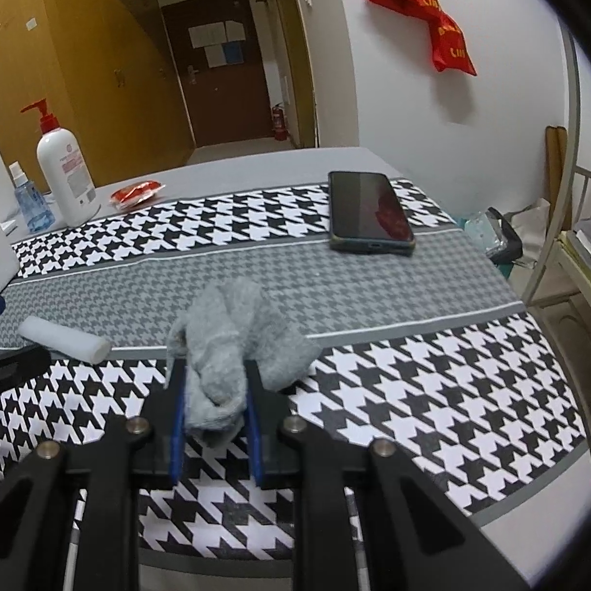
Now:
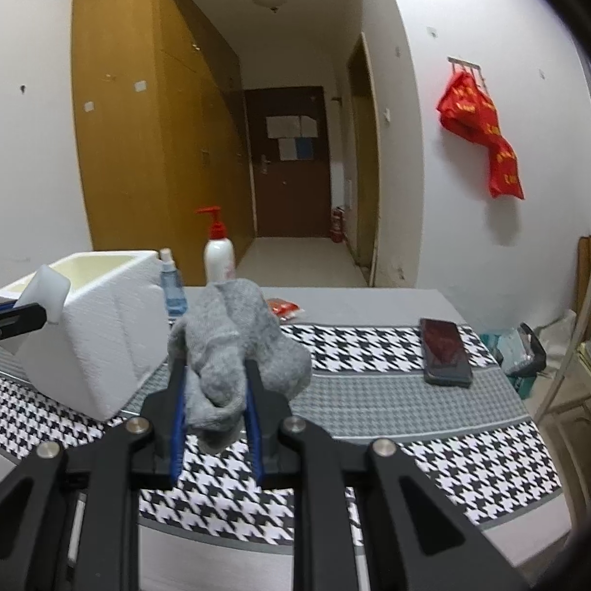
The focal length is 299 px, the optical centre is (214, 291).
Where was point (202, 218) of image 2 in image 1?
[124, 137]
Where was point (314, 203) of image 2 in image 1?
[251, 105]
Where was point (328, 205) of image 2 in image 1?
[266, 105]
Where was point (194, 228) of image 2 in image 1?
[115, 148]
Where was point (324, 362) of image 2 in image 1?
[177, 240]
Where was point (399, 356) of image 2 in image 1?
[291, 218]
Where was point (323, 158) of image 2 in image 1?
[255, 59]
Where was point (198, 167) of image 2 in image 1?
[110, 87]
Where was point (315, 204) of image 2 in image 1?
[252, 106]
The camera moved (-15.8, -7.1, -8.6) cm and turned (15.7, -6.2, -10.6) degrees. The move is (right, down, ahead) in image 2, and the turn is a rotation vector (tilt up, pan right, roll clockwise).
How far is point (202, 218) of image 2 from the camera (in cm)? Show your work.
In image 1: (124, 137)
Lens distortion: too large to triangulate
Depth ≈ 203.4 cm
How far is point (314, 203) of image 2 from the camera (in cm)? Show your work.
In image 1: (251, 105)
Lens distortion: too large to triangulate
Depth ≈ 364.4 cm
